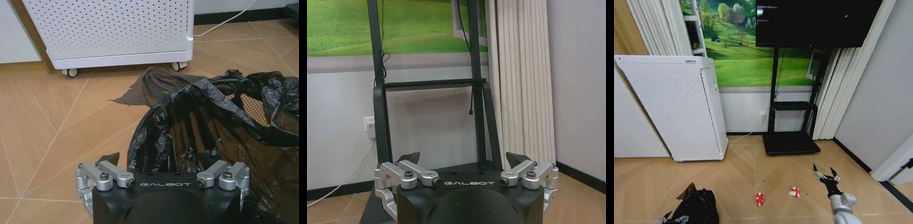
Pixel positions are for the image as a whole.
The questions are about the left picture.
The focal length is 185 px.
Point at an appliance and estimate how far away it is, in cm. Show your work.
Position in the image: (112, 27)
Edges: (39, 34), (192, 34)
Size in pixels = 192 - 39 = 153 px
Real size: about 55.3 cm
Depth = focal length * real size / size in pixels = 185 * 55.3 / 153 = 66.9 cm
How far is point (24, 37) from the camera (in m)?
0.718
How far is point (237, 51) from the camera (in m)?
0.807
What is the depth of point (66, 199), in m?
0.416
